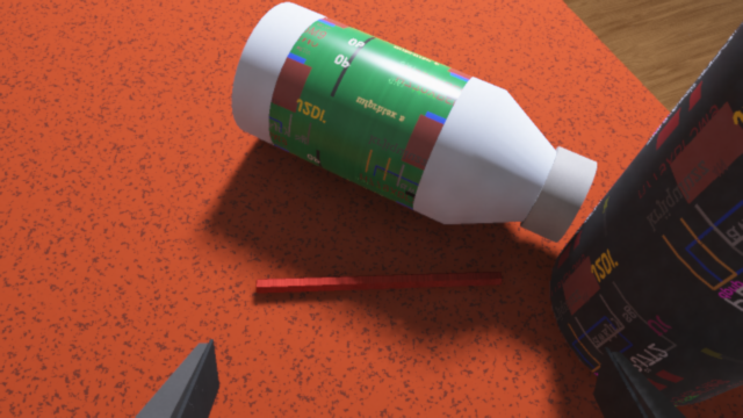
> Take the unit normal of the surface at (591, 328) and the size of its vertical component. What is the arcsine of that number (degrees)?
0°.
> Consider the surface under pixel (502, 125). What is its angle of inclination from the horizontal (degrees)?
28°.
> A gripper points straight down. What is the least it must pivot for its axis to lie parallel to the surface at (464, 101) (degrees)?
87°.
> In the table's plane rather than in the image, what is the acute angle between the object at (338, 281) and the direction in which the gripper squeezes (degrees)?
5°.
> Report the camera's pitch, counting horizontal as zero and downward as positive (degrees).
57°.
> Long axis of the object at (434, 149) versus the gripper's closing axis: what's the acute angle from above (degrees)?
26°.
